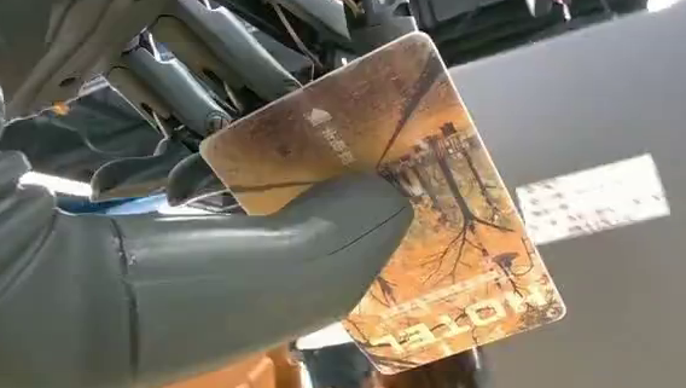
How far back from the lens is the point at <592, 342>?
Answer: about 23 cm
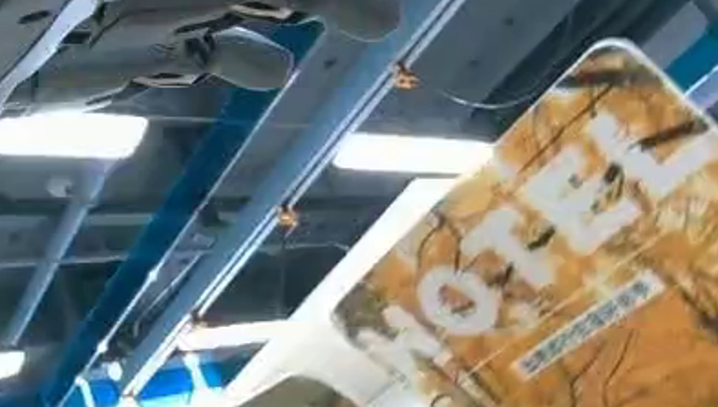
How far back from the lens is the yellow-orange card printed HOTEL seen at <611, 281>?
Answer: about 8 cm
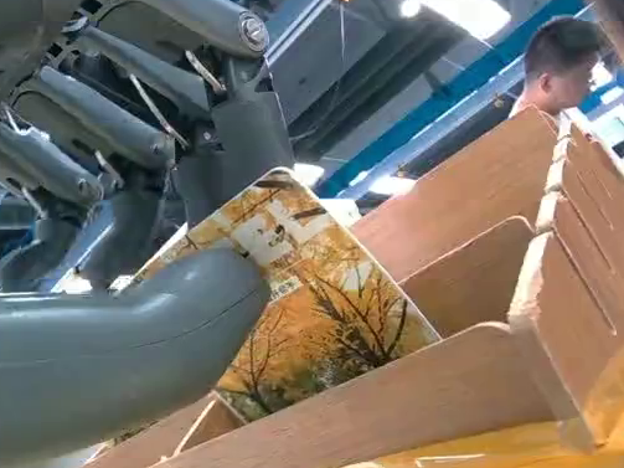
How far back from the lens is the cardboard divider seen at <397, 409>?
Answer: about 9 cm
